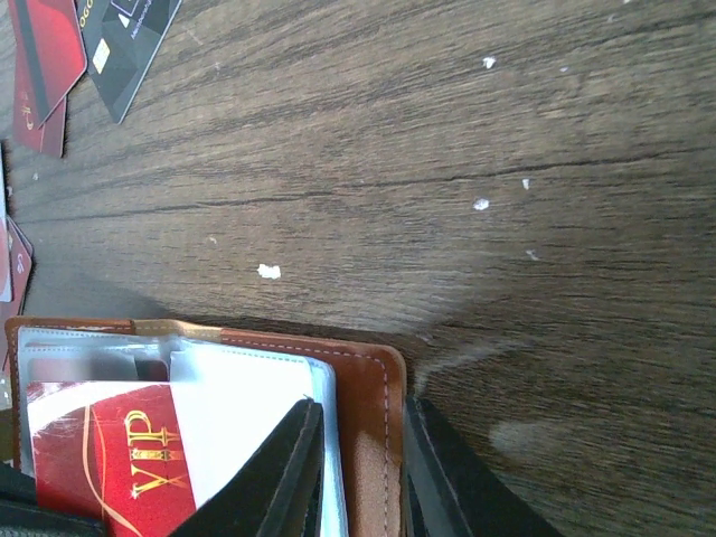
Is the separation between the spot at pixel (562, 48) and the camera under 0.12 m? yes
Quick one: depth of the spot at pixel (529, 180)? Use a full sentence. From the lens, the spot at pixel (529, 180) is about 0.081 m away.
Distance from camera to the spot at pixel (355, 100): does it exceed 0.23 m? no
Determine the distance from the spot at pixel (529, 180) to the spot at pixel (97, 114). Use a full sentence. Taking depth into account, the spot at pixel (529, 180) and the spot at pixel (97, 114) are 0.165 m apart.
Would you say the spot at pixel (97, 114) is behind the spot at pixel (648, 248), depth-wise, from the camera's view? yes
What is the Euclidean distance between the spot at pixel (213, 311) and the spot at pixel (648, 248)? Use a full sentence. The actual distance between the spot at pixel (213, 311) and the spot at pixel (648, 248) is close to 0.114 m.
